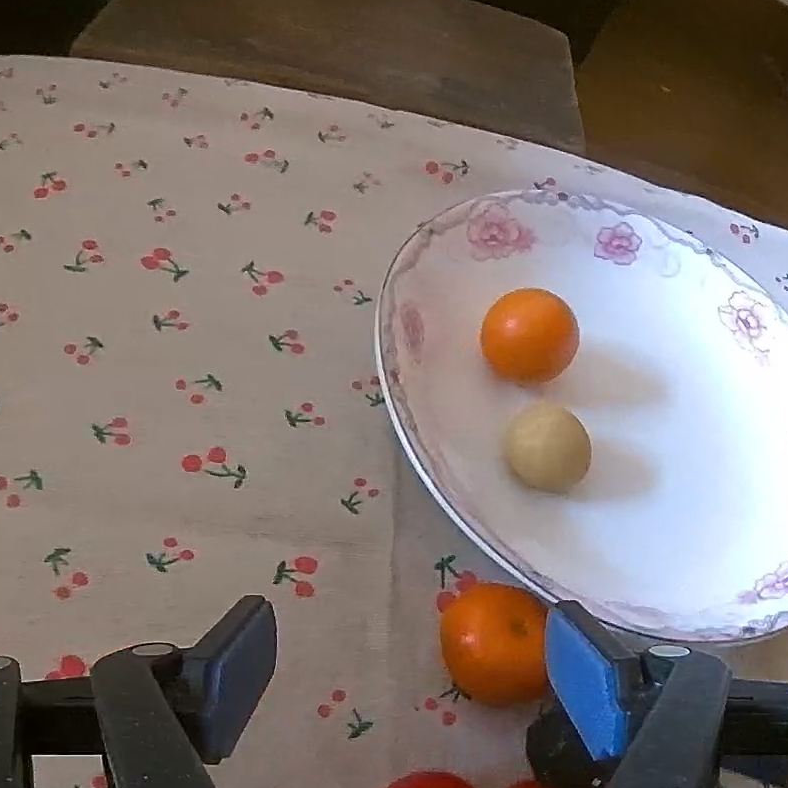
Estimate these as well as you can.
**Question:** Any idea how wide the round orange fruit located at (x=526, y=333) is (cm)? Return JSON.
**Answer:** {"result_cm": 3.3}

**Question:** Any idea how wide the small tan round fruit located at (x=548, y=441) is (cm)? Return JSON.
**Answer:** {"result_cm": 2.8}

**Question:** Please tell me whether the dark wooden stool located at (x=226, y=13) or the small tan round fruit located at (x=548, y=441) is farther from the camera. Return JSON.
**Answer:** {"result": "dark wooden stool"}

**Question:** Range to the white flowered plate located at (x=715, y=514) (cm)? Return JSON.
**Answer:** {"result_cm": 24.9}

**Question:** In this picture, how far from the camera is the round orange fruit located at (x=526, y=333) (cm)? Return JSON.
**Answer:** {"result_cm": 24.1}

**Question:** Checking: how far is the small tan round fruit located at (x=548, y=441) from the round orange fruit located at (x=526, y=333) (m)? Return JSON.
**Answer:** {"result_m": 0.039}

